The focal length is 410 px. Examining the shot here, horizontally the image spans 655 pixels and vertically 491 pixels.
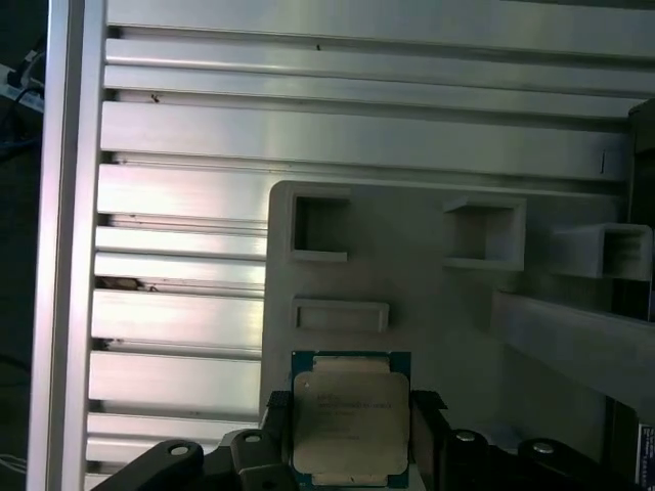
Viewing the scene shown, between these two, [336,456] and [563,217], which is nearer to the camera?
[336,456]

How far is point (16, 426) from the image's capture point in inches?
42.94

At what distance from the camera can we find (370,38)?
0.255m

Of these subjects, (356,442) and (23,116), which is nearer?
(356,442)

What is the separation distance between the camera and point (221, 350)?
257mm

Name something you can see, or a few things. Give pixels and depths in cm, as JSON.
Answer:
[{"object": "grey holder tray", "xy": [439, 317], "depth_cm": 25.1}, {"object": "low raised block", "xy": [341, 313], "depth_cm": 23.9}]

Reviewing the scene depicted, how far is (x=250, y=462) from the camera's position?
99 millimetres

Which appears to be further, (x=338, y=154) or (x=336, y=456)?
(x=338, y=154)

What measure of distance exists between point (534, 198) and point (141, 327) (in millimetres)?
260

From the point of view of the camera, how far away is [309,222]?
0.249m

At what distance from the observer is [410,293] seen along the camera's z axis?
0.821 ft

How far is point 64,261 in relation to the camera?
0.256 m

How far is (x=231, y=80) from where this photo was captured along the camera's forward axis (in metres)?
0.255

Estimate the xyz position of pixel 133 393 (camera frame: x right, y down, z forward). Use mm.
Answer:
(-123, 91, 258)

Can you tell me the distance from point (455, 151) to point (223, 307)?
177 mm

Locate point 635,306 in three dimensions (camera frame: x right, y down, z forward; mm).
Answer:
(187, 33, 243)

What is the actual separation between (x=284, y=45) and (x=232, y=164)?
0.269 ft

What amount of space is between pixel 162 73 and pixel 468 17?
0.197 meters
